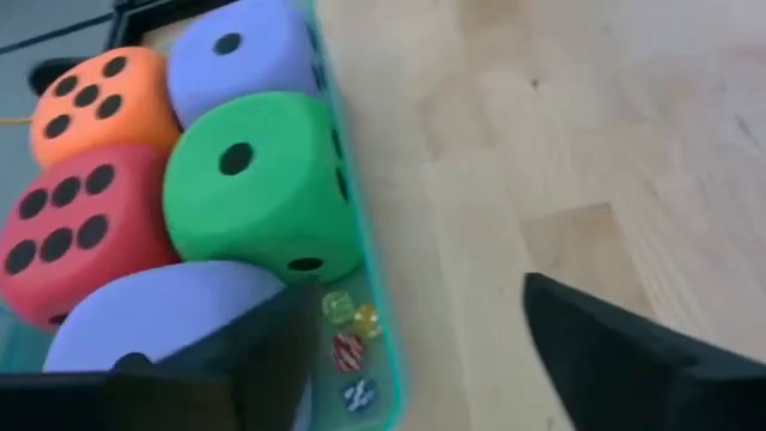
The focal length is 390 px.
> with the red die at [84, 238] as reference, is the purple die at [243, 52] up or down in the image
Up.
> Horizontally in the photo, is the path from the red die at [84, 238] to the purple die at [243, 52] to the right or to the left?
Right.
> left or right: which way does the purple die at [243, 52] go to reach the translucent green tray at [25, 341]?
Left.
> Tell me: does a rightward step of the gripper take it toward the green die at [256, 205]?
No.
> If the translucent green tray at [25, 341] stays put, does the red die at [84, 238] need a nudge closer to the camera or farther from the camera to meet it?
Farther.
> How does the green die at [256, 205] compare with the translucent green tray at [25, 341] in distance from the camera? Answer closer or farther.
Closer.
